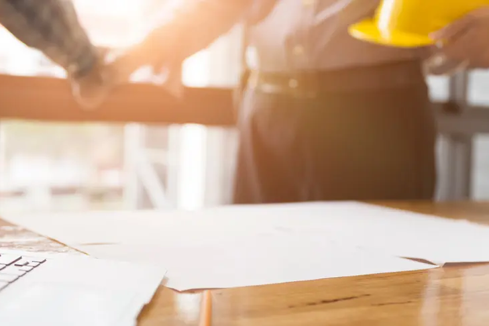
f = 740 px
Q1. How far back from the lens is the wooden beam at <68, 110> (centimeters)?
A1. 175.6 cm

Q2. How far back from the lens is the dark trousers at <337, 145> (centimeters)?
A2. 149.0 cm

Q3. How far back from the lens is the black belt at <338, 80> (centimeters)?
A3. 142.6 cm

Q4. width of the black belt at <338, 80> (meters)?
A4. 0.040 m

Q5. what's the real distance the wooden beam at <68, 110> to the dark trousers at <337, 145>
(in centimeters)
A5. 63.6 cm

